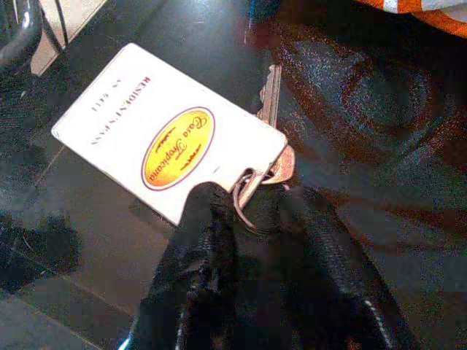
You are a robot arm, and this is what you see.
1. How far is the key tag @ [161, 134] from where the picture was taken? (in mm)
Around 118 millimetres.
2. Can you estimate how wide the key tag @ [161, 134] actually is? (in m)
Around 0.053 metres.
